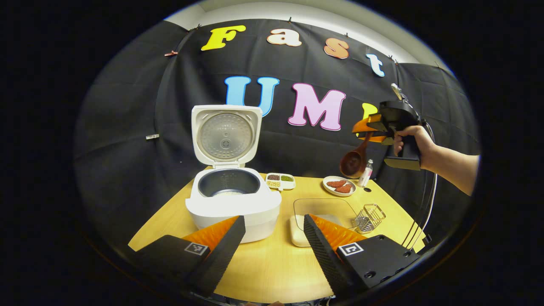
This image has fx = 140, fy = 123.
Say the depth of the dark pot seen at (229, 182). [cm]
50.5
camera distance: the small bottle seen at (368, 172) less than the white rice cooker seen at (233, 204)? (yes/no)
no
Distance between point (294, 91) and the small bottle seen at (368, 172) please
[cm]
69.8
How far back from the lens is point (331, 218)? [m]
0.426
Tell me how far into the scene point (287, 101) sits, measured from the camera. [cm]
72.9
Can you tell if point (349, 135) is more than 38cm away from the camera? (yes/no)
yes
